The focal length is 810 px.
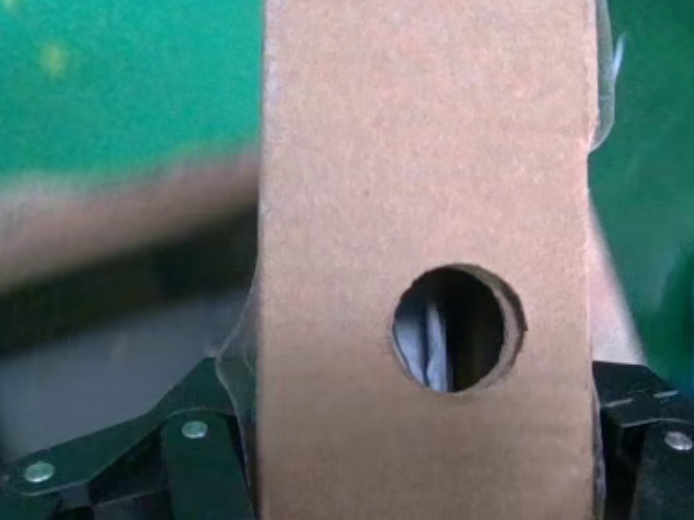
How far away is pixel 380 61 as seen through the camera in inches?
4.80

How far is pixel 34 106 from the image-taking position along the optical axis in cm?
54.2

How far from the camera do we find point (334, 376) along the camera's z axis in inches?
4.58

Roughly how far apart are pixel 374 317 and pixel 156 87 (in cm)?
48.2

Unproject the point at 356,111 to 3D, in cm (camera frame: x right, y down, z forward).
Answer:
(0.1, -2.2, 12.1)

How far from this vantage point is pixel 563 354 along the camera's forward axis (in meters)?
0.119

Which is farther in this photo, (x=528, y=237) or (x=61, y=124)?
(x=61, y=124)

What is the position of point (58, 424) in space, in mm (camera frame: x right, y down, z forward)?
(-200, 115, 557)

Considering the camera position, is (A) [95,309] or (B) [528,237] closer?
(B) [528,237]

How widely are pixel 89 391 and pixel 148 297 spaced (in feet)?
0.254

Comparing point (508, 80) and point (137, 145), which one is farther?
point (137, 145)

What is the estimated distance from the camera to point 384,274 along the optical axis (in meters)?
0.118

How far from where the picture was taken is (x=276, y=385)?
11.6cm

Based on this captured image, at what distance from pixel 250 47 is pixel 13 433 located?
1.029ft

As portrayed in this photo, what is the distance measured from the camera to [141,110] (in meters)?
0.559

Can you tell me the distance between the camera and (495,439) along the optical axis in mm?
117

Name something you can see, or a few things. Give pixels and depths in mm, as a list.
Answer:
- box (426, 137): 121 mm

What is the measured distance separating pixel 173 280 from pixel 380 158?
0.480 m
